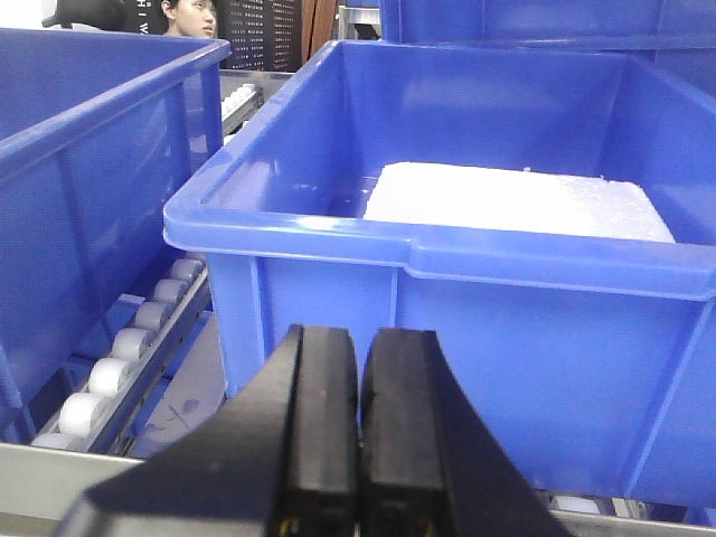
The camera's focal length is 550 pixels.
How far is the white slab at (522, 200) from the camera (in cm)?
46.9
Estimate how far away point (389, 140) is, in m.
0.69
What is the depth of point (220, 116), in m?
0.68
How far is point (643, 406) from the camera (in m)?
0.28
